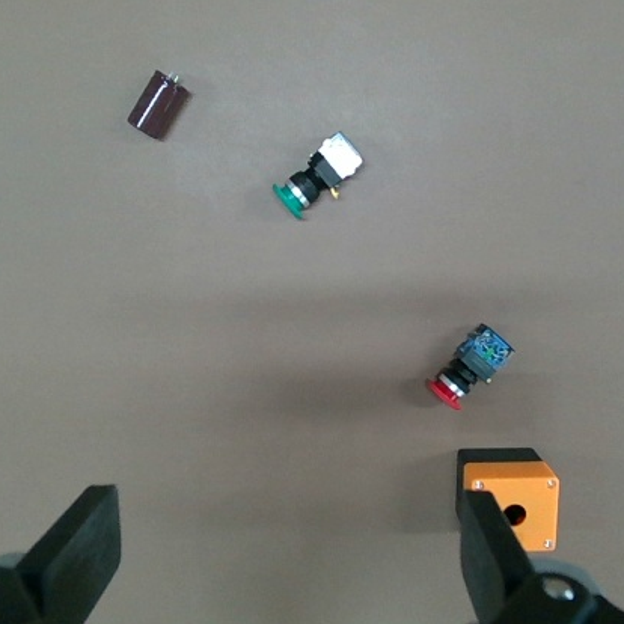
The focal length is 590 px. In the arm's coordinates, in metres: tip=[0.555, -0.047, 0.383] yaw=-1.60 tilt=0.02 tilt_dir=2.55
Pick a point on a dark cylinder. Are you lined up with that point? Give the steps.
Dark cylinder: at (156, 103)
Where the gripper would land: (322, 300)
Gap right in the picture ~ -0.138 m
Gap up in the picture ~ 0.175 m
Picture right, in the arm's axes = (cos(yaw), sin(yaw)) = (cos(-1.60), sin(-1.60)) = (-0.029, -1.000)
Picture up, in the arm's axes = (-sin(yaw), cos(yaw)) = (1.000, -0.029)
Move = gap right * picture right + gap up * picture up = -0.138 * (-0.029, -1.000) + 0.175 * (1.000, -0.029) = (0.179, 0.133) m
Goal = tip + move = (0.555, -0.047) + (0.179, 0.133) = (0.734, 0.086) m
Length of the move = sqrt(0.179**2 + 0.133**2) = 0.223 m
Lined up (within 0.02 m)? 0.223 >= 0.02, so no
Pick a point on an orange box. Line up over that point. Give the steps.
Orange box: at (511, 496)
Where the gripper would land: (322, 300)
Gap right in the picture ~ 0.166 m
Gap up in the picture ~ -0.168 m
Picture right, in the arm's axes = (cos(yaw), sin(yaw)) = (cos(-1.60), sin(-1.60)) = (-0.029, -1.000)
Picture up, in the arm's axes = (-sin(yaw), cos(yaw)) = (1.000, -0.029)
Move = gap right * picture right + gap up * picture up = 0.166 * (-0.029, -1.000) + (-0.168) * (1.000, -0.029) = (-0.173, -0.161) m
Goal = tip + move = (0.555, -0.047) + (-0.173, -0.161) = (0.382, -0.208) m
Length of the move = sqrt((-0.173)**2 + (-0.161)**2) = 0.236 m
Lined up to begin with (within 0.02 m)? 0.236 >= 0.02, so no
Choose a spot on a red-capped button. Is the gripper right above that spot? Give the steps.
Red-capped button: at (471, 367)
Where the gripper would land: (322, 300)
Gap right in the picture ~ 0.134 m
Gap up in the picture ~ -0.058 m
Picture right, in the arm's axes = (cos(yaw), sin(yaw)) = (cos(-1.60), sin(-1.60)) = (-0.029, -1.000)
Picture up, in the arm's axes = (-sin(yaw), cos(yaw)) = (1.000, -0.029)
Move = gap right * picture right + gap up * picture up = 0.134 * (-0.029, -1.000) + (-0.058) * (1.000, -0.029) = (-0.062, -0.132) m
Goal = tip + move = (0.555, -0.047) + (-0.062, -0.132) = (0.493, -0.179) m
Length of the move = sqrt((-0.062)**2 + (-0.132)**2) = 0.146 m
Lined up (within 0.02 m)? 0.146 >= 0.02, so no
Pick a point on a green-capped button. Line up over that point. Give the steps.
Green-capped button: at (318, 178)
Where the gripper would land: (322, 300)
Gap right in the picture ~ -0.001 m
Gap up in the picture ~ 0.110 m
Picture right, in the arm's axes = (cos(yaw), sin(yaw)) = (cos(-1.60), sin(-1.60)) = (-0.029, -1.000)
Picture up, in the arm's axes = (-sin(yaw), cos(yaw)) = (1.000, -0.029)
Move = gap right * picture right + gap up * picture up = -0.001 * (-0.029, -1.000) + 0.110 * (1.000, -0.029) = (0.110, -0.002) m
Goal = tip + move = (0.555, -0.047) + (0.110, -0.002) = (0.665, -0.049) m
Length of the move = sqrt(0.110**2 + (-0.002)**2) = 0.110 m
Lined up to begin with (within 0.02 m)? 0.110 >= 0.02, so no
